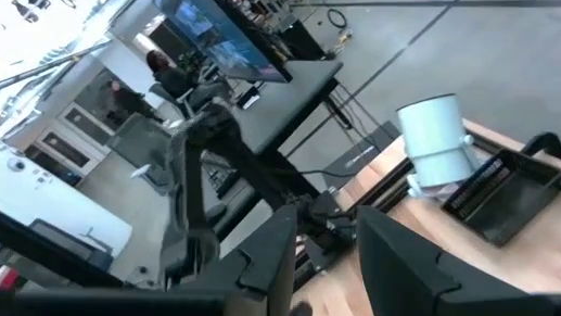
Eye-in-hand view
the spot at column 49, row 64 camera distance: 4.262 m.
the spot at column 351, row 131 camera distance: 1.840 m.
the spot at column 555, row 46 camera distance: 1.874 m.
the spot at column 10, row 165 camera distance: 3.602 m.
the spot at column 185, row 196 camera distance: 0.524 m.
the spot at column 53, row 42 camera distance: 4.152 m.
